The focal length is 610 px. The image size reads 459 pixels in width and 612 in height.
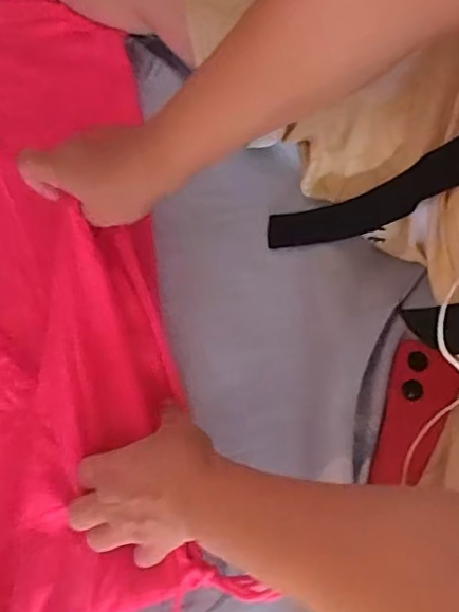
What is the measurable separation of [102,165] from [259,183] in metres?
0.167

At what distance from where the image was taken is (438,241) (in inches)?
15.32

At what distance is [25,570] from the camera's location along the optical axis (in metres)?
0.449

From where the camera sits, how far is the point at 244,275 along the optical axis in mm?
528

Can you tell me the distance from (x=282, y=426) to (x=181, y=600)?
14.3cm

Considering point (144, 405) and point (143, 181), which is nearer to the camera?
point (143, 181)

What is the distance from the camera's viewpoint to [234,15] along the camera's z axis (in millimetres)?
460

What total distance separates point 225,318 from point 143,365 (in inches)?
3.23

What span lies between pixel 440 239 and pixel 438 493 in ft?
0.551

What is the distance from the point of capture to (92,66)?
563 mm

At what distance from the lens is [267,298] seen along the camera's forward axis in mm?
519

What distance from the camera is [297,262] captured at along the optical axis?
52.6 centimetres

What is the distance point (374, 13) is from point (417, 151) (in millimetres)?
154

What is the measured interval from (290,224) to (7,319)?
0.247m

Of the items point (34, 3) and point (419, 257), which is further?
point (34, 3)

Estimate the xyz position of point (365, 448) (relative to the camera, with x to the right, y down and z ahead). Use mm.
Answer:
(105, 108, 464)

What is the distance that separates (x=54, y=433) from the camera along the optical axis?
1.554 feet

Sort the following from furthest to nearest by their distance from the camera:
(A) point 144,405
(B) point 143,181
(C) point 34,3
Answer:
(C) point 34,3 > (A) point 144,405 > (B) point 143,181

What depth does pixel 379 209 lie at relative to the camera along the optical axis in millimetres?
472

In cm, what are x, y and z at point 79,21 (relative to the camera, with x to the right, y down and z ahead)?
(-14.0, -27.2, 57.6)

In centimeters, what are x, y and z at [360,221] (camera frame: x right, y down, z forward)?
(10.8, -7.1, 49.1)

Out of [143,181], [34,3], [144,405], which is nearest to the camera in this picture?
[143,181]
